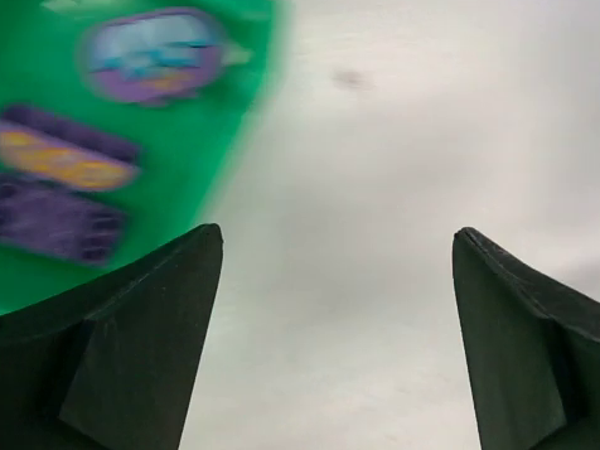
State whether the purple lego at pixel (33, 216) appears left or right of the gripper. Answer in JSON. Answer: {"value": "left"}
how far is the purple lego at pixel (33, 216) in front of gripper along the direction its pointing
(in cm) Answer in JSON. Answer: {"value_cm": 5.6}
